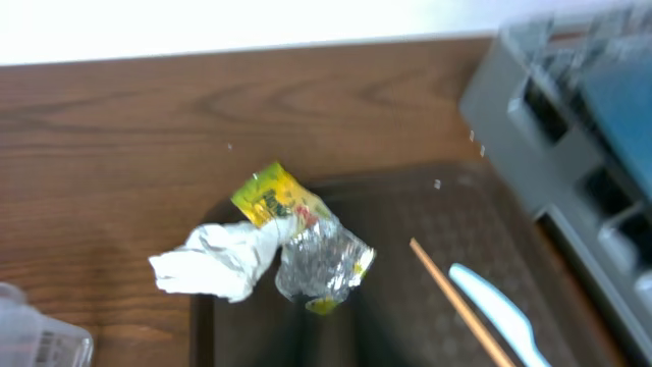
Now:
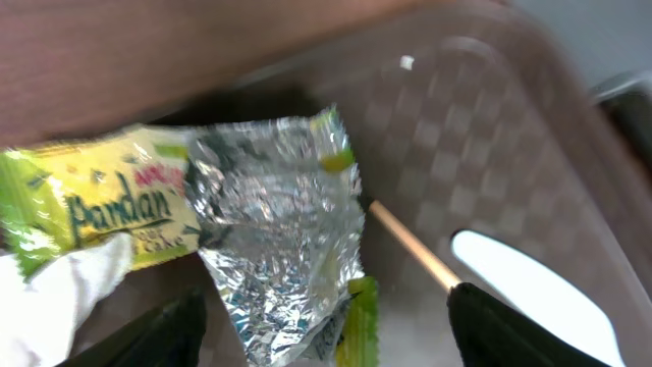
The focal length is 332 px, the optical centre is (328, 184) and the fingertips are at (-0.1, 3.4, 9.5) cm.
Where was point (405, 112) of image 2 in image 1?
[433, 207]
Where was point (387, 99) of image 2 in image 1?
[425, 200]
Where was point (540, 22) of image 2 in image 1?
[503, 178]
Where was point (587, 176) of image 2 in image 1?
[527, 257]
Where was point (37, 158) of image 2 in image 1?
[282, 177]
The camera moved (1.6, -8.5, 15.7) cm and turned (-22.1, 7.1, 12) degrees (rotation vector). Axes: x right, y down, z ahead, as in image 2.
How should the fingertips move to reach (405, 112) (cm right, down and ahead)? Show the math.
Same point in image 1: (433, 207)
Lens distortion: small
Without the rotation = (433, 207) rotated by (22.1, -7.1, -12) degrees = (383, 58)
Disparity in y = 58 − 112 = -54 px
Pixels from centre = 58 − 184 = -126 px
Depth = (focal length × move down − pixels from centre × move ahead) / disparity = (332 × (-8.5) − (-126) × 15.7) / (-54) = (-2822 − (-1978.2)) / (-54) = -843.8 / (-54) = 15.6 cm
Right of the camera = (x − centre x) × depth / focal length = (405 − 328) × 15.6 / 332 = 3.6 cm
Down from the camera = (y − centre y) × depth / focal length = (112 − 184) × 15.6 / 332 = -3.4 cm
From the fingertips = (right, down, depth) − fingertips = (3.6, -3.4, 15.6) − (-0.1, 3.4, 9.5) = (3.7, -6.8, 6.1) cm
Is that point where the fingertips would close? no
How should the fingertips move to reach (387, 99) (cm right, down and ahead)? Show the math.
Same point in image 1: (425, 200)
Lens distortion: small
Without the rotation = (425, 200) rotated by (22.1, -7.1, -12) degrees = (374, 52)
Disparity in y = 52 − 99 = -47 px
Pixels from centre = 52 − 184 = -132 px
Depth = (focal length × move down − pixels from centre × move ahead) / disparity = (332 × (-8.5) − (-132) × 15.7) / (-47) = (-2822 − (-2072.4)) / (-47) = -749.6 / (-47) = 15.9 cm
Right of the camera = (x − centre x) × depth / focal length = (387 − 328) × 15.9 / 332 = 2.8 cm
Down from the camera = (y − centre y) × depth / focal length = (99 − 184) × 15.9 / 332 = -4.1 cm
From the fingertips = (right, down, depth) − fingertips = (2.8, -4.1, 15.9) − (-0.1, 3.4, 9.5) = (2.9, -7.5, 6.4) cm
Is that point where the fingertips would close? no
